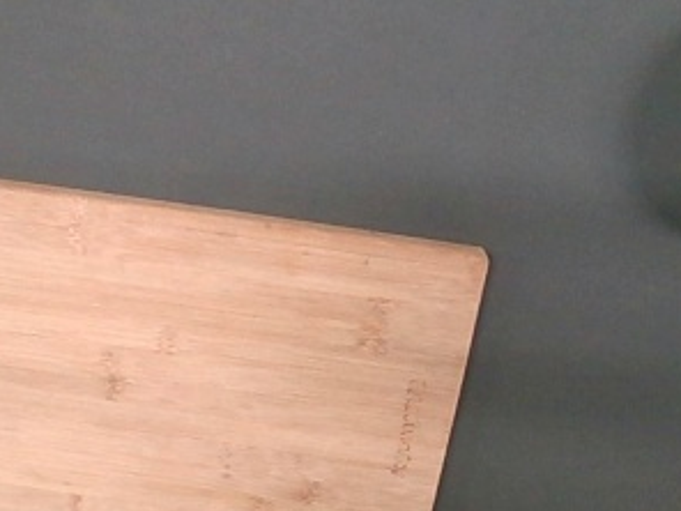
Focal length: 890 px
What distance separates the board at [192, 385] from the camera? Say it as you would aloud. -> five hundred forty-seven millimetres
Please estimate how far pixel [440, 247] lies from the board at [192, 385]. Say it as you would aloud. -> one hundred seventy-four millimetres
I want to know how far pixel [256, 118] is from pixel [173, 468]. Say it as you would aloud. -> two hundred thirty-two millimetres
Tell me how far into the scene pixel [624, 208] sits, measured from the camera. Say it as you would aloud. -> five hundred twenty-four millimetres
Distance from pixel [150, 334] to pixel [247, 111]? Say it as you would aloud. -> one hundred forty-seven millimetres
